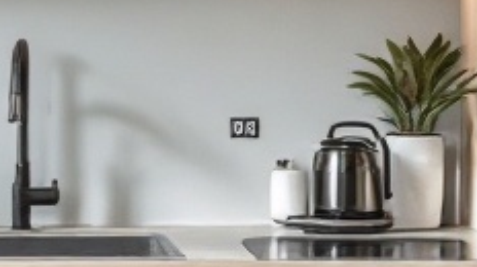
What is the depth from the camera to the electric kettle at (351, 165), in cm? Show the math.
Edges: (349, 120), (349, 222)
Real span across the line of sight ≈ 19.2 cm
Span in the image = 222 − 120 = 102 px
Focal length ≈ 1630 px
Distance = focal length × real span ÷ span in the image = 1630 × 19.2 ÷ 102 = 306.8 cm
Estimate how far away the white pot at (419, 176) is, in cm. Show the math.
Edges: (415, 134), (415, 231)
Real span across the line of sight ≈ 18.9 cm
Span in the image = 231 − 134 = 97 px
Distance = focal length × real span ÷ span in the image = 1630 × 18.9 ÷ 97 = 317.6 cm
